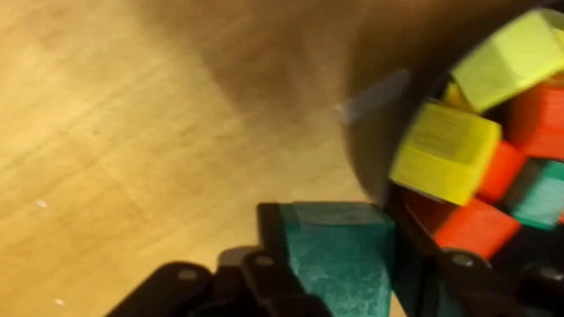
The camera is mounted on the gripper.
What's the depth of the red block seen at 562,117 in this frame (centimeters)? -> 23.1 centimeters
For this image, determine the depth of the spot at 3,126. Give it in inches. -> 9.9 inches
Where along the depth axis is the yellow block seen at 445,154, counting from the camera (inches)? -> 9.0 inches
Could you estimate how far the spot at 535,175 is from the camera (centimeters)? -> 25.1 centimeters
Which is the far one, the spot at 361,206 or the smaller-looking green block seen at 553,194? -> The smaller-looking green block seen at 553,194
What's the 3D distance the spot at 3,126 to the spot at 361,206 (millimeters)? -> 189 millimeters
